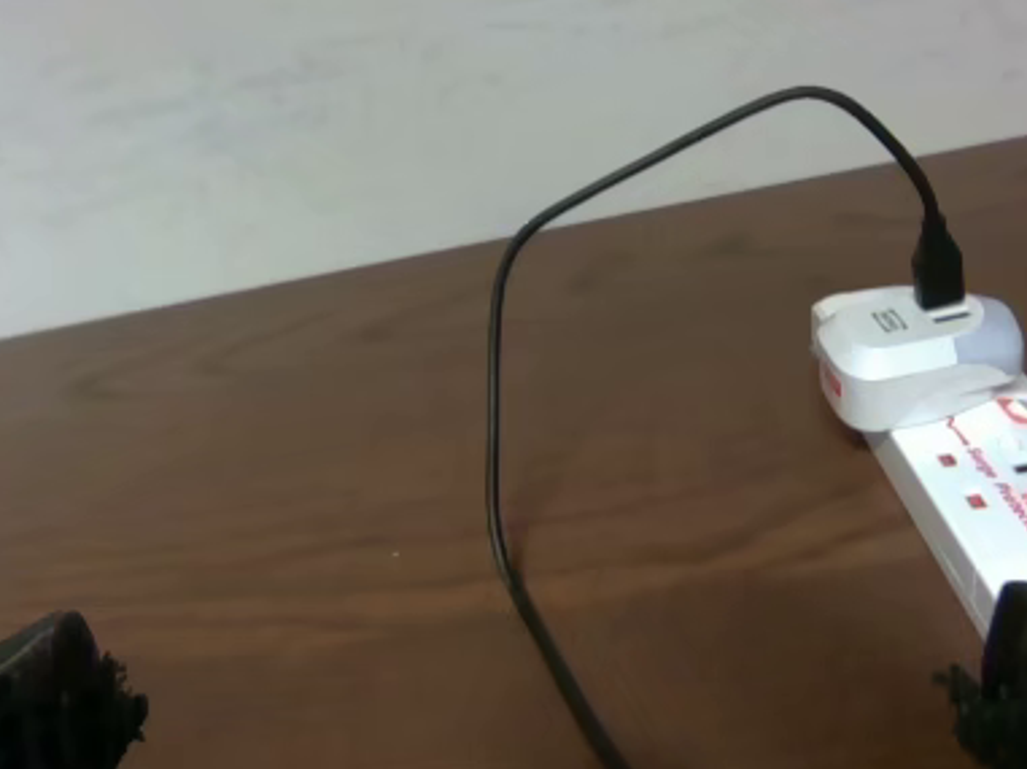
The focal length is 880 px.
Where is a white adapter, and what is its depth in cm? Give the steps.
Position in the image: (915, 362)
Edges: (821, 369), (1020, 336)
Apparent size = sqrt((1020 - 821)**2 + (369 - 336)**2) = 202 px
True size ~ 7.1 cm
Distance from the camera = focal length * true size / apparent size = 880 * 7.1 / 202 = 30.9 cm
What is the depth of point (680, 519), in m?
0.343
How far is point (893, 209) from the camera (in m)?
0.523
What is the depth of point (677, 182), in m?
0.606
